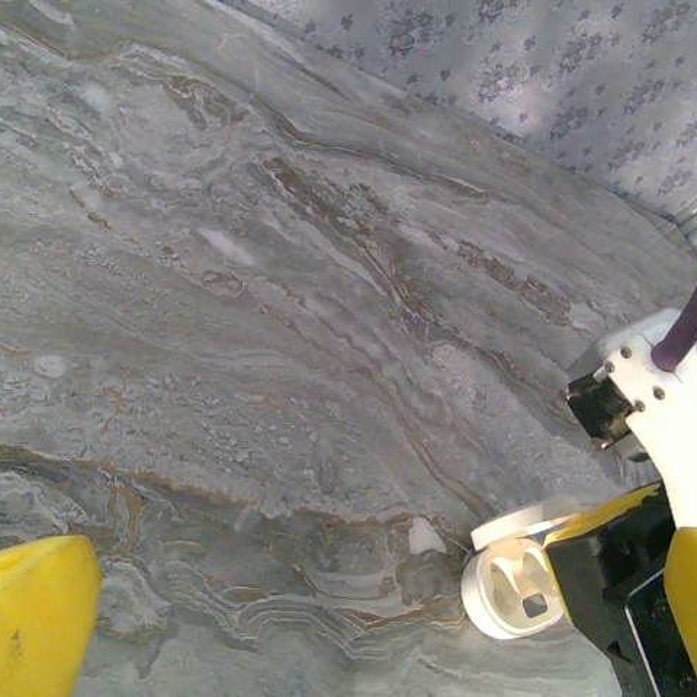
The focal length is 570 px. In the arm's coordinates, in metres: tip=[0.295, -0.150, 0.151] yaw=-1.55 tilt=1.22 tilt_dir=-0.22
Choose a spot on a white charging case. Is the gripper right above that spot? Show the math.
White charging case: at (516, 593)
Spot straight below the gripper: (144, 689)
Error right in the image ~ 0.152 m
Error up in the image ~ 0.050 m
Image right, in the arm's axes = (cos(yaw), sin(yaw)) = (cos(-1.55), sin(-1.55)) = (0.021, -1.000)
Image up, in the arm's axes = (-sin(yaw), cos(yaw)) = (1.000, 0.021)
Move = error right * image right + error up * image up = 0.152 * (0.021, -1.000) + 0.050 * (1.000, 0.021) = (0.053, -0.151) m
Target = tip + move = (0.295, -0.150) + (0.053, -0.151) = (0.348, -0.301) m
Length of the move = sqrt(0.053**2 + (-0.151)**2) = 0.160 m
Lined up (within 0.02 m)? 0.160 >= 0.02, so no
